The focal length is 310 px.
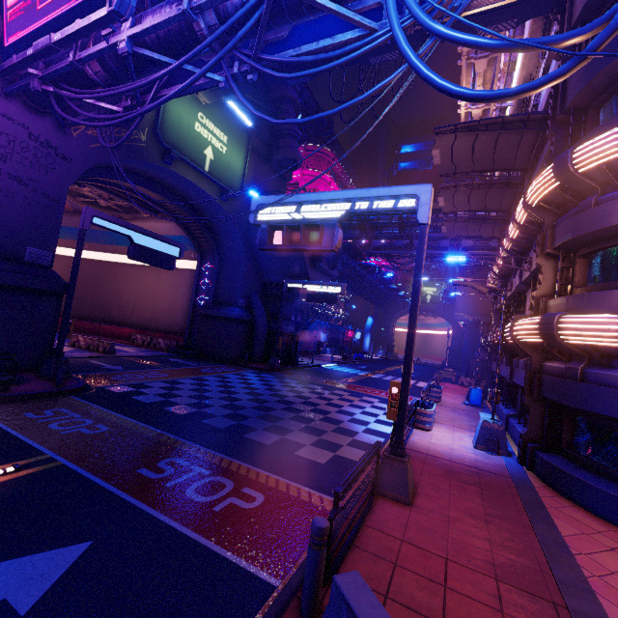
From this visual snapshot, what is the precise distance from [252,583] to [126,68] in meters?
13.9

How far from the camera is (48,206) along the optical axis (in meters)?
13.7

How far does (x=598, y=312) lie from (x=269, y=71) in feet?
34.6

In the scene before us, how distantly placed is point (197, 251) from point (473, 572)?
27.8 meters

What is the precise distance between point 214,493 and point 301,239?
6375 mm

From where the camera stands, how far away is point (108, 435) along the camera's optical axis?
8.30m

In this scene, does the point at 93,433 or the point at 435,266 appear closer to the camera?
the point at 93,433

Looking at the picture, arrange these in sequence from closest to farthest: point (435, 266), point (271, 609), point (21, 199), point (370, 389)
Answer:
point (271, 609) < point (21, 199) < point (370, 389) < point (435, 266)

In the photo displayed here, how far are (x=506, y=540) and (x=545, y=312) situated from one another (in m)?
7.04

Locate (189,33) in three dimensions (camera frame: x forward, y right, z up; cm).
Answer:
(847, -327, 756)

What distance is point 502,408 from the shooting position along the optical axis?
1641cm

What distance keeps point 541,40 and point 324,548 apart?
8.47 m

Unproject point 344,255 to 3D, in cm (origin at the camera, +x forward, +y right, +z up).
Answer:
(3422, 390, 593)

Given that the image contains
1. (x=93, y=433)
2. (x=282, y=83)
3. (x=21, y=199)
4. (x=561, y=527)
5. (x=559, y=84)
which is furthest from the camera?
(x=282, y=83)

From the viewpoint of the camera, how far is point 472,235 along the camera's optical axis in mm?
24609

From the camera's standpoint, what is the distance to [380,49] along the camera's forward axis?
13.2 meters

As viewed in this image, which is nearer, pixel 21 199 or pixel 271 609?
pixel 271 609

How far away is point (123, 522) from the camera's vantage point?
508 centimetres

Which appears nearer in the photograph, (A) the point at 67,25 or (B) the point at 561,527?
(B) the point at 561,527

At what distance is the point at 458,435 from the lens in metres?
12.6

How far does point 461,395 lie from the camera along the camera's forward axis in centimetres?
2409

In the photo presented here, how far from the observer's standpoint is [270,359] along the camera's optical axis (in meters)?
25.0

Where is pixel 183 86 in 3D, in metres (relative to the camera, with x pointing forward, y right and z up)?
(8.22, -3.33, 5.92)
